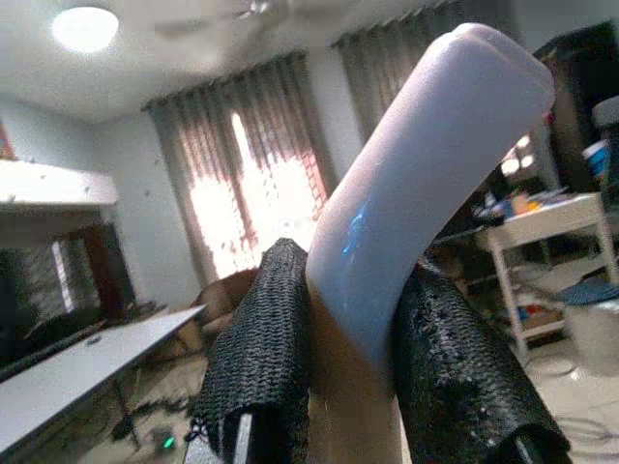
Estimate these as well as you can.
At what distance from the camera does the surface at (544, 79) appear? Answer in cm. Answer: 7.2 cm
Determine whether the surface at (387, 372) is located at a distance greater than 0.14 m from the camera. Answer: no
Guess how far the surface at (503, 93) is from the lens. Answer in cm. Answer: 6.9 cm
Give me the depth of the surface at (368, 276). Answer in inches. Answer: 2.8 in
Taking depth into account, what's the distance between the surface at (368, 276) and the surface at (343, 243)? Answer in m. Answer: 0.008 m
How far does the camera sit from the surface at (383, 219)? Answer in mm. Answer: 72 mm
